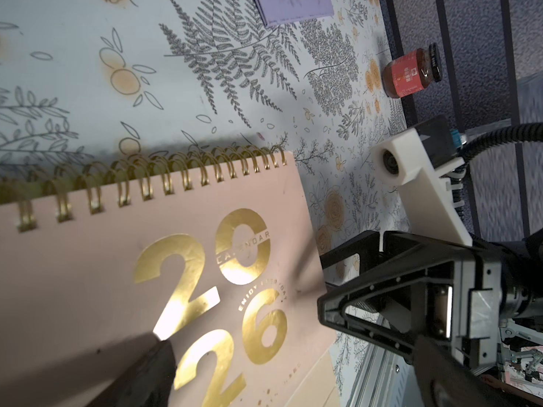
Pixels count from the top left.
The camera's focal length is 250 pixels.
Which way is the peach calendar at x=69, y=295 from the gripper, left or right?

left

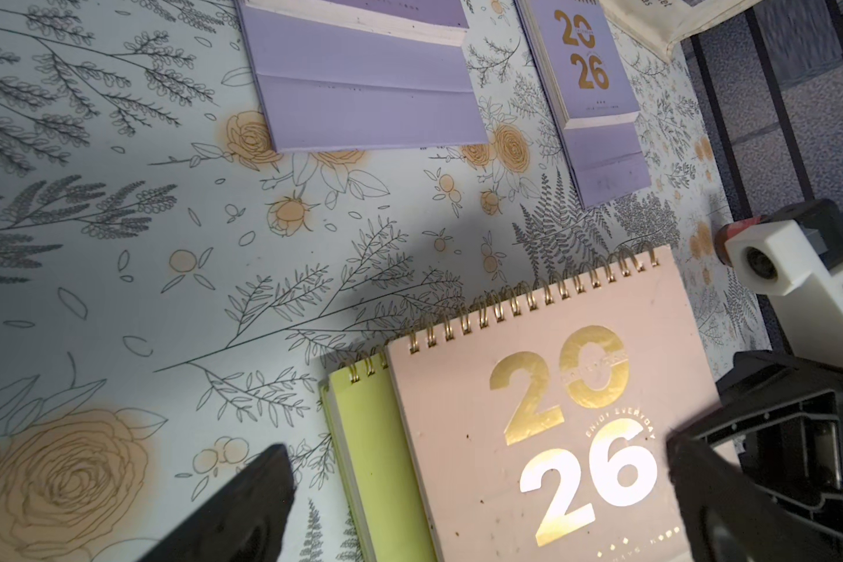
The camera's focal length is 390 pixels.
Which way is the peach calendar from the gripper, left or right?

right

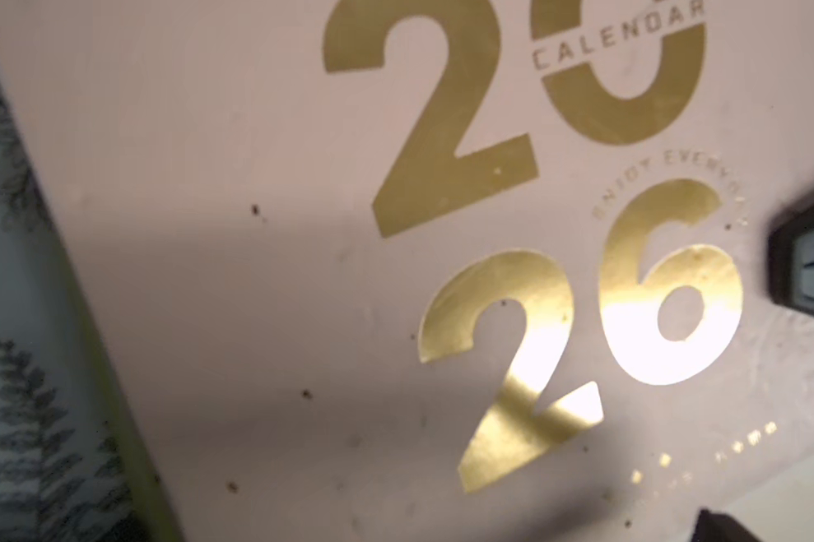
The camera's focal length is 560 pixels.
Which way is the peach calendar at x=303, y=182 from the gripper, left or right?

left

